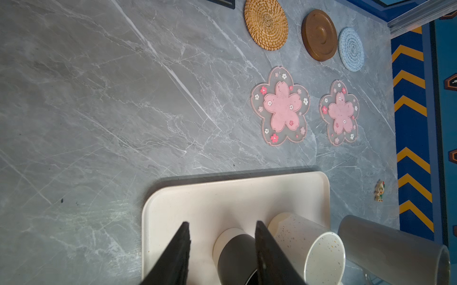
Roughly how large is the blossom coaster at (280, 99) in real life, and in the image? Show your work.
True size ≈ 14.7 cm
Edge pixels: (270, 72), (295, 142)
Apparent size = √((295 - 270)² + (142 - 72)²) = 74 px
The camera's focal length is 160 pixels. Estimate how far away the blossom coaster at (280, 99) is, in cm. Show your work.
Depth = focal length · true size / apparent size = 160 · 14.7 / 74 = 31.8 cm
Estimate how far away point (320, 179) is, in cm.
36.6
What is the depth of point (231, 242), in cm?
24.1
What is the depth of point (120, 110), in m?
0.224
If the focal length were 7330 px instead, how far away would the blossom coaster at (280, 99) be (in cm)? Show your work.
Depth = focal length · true size / apparent size = 7330 · 14.7 / 74 = 1456.1 cm
